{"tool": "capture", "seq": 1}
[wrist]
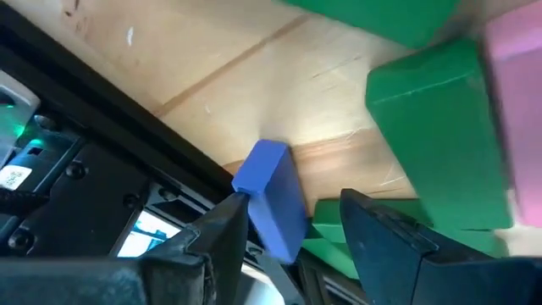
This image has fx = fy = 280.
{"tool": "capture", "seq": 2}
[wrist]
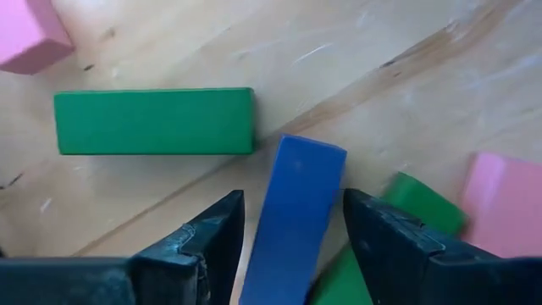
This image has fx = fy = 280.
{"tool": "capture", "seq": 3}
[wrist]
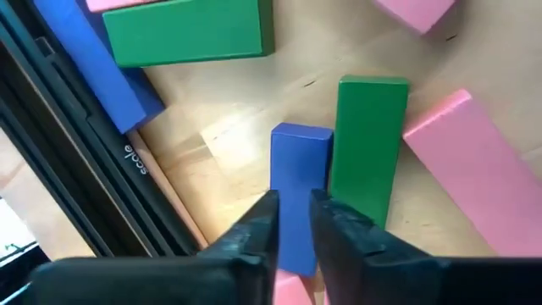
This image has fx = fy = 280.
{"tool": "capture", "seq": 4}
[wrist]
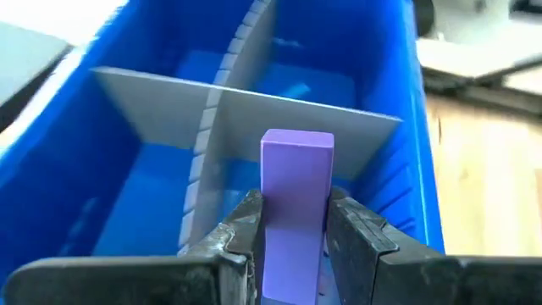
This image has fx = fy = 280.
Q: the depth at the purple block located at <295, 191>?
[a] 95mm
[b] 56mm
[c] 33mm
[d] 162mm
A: [a]
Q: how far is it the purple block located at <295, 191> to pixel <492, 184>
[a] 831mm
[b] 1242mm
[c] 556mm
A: [c]
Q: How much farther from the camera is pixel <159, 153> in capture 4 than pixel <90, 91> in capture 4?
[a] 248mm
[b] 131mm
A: [b]
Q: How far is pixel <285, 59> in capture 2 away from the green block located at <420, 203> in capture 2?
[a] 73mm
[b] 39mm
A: [a]
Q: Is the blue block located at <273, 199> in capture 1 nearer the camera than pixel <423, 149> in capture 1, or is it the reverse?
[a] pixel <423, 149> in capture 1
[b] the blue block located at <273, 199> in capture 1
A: [a]
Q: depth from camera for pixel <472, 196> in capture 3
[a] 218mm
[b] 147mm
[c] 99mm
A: [c]
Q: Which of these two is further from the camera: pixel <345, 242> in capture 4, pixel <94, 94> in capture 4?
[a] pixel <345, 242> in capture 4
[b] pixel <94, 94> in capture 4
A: [b]
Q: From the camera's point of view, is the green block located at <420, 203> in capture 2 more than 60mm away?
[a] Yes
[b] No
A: [a]
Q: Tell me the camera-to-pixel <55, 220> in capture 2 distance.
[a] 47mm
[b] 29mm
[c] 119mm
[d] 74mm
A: [c]
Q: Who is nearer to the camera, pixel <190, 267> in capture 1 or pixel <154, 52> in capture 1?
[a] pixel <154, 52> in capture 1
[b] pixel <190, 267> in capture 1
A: [b]
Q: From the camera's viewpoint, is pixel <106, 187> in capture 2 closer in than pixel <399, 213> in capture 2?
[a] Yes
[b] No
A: [b]
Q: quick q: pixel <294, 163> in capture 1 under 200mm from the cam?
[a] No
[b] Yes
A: [b]
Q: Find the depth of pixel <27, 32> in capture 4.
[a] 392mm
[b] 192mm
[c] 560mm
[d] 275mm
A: [c]
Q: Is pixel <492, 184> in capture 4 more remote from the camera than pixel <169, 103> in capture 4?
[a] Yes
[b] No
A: [a]
